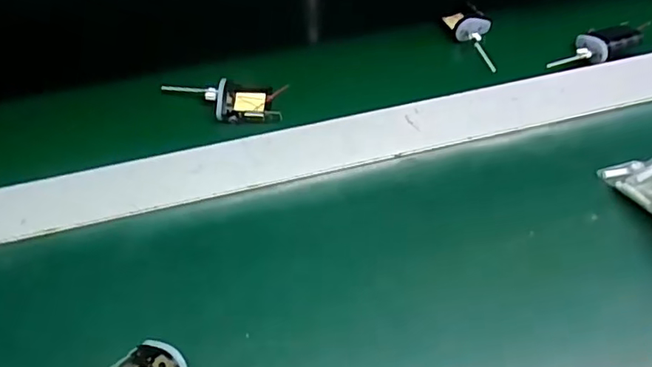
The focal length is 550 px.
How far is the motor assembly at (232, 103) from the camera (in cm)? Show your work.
Endpoints: (160, 86), (274, 99)
Actual span ≈ 9.5 cm
Span in pixels = √((274 - 160)² + (99 - 86)²) = 115 px
Depth = focal length × actual span / span in pixels = 550 × 9.5 / 115 = 45.4 cm
